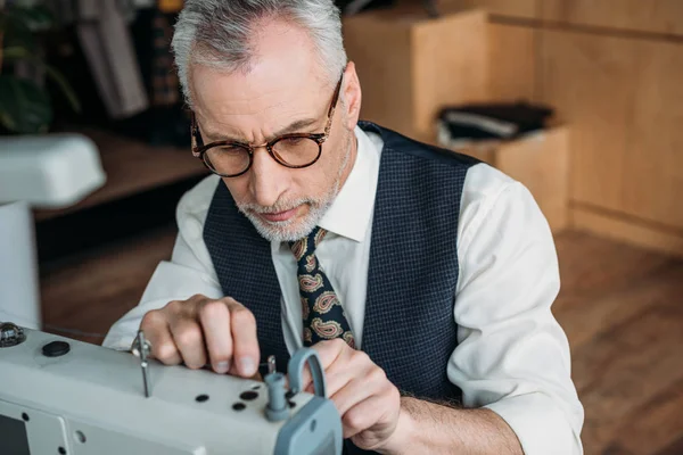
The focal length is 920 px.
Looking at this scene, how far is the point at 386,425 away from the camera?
1116 mm

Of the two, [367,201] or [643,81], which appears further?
[643,81]

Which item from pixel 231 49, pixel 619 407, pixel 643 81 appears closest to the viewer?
pixel 231 49

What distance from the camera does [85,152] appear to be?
0.61m

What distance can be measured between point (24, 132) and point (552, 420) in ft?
9.63

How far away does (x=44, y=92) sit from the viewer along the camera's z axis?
13.2 ft

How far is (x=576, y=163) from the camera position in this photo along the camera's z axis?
4.05 metres

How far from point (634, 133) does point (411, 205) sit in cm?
253

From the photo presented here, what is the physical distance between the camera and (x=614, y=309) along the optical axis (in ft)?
11.1

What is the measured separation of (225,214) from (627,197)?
263 cm

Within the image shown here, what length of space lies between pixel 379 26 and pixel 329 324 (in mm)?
2819

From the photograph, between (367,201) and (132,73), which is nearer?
(367,201)

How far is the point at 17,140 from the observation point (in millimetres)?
633

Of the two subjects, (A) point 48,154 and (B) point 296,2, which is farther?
(B) point 296,2

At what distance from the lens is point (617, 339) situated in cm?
322

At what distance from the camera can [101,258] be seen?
14.1 feet

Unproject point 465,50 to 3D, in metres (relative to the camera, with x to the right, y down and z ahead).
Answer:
(0.57, -0.81, 4.22)

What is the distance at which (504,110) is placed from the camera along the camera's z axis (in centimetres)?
405

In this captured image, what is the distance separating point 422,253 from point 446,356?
0.57 feet

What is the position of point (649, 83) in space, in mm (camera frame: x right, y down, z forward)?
(1227, -574, 3664)

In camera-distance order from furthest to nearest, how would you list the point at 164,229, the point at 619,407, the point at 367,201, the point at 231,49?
the point at 164,229 > the point at 619,407 > the point at 367,201 > the point at 231,49

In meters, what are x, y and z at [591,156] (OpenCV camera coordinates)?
(1.08, -0.31, 3.98)

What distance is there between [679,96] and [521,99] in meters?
0.81
